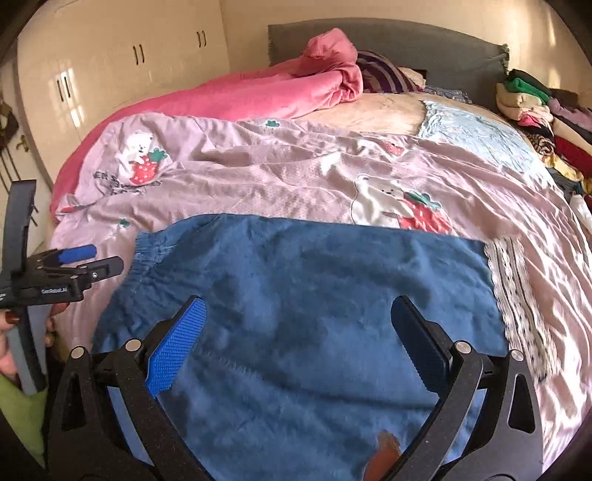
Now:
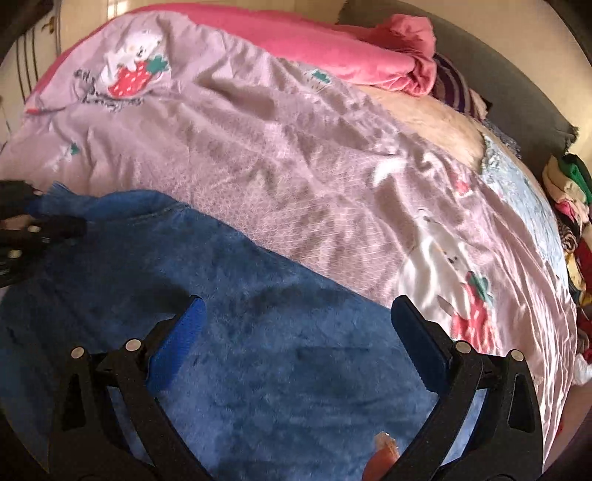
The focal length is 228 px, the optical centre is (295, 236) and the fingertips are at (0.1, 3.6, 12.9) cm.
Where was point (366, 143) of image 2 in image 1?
[312, 153]
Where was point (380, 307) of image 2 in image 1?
[342, 224]
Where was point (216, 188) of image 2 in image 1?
[236, 206]
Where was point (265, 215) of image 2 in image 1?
[266, 208]
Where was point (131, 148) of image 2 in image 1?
[176, 205]
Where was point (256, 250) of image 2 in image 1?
[266, 219]
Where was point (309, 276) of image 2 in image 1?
[296, 222]
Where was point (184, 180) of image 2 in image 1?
[217, 209]
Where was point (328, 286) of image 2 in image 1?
[308, 223]
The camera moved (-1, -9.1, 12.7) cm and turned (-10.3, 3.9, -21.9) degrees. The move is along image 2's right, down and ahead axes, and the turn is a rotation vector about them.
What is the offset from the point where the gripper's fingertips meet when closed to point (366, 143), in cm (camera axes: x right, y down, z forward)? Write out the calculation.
Same point in image 1: (312, 153)
Lens distortion: too large to triangulate
Depth ≈ 23.1 cm
Right of the camera ≈ 7.9 cm
Down from the camera ≈ -10.4 cm
From the fingertips = (right, down, depth) - fingertips = (7.9, -10.4, 23.1) - (0.1, 3.6, 12.9) = (7.8, -14.0, 10.2) cm
Between the fingers? no
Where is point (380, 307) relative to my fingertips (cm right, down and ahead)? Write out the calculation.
Same point in image 1: (342, 224)
Lens distortion: small
Corrected for the turn = (342, 224) rotated by (10.3, -3.9, 21.9) degrees = (336, 199)
Parallax in y = 199 - 307 = -108 px
Pixels from centre = 199 - 236 = -37 px
Depth = (focal length * move down - pixels from centre * move ahead) / parallax = (228 * (-9.1) - (-37) * 12.7) / (-108) = (-2074.8 - (-469.9)) / (-108) = -1604.9 / (-108) = 14.9 cm
Right of the camera ≈ 6.0 cm
Down from the camera ≈ 5.0 cm
From the fingertips = (right, down, depth) - fingertips = (6.0, 5.0, 14.9) - (0.1, 3.6, 12.9) = (5.9, 1.4, 2.0) cm
Between the fingers? no
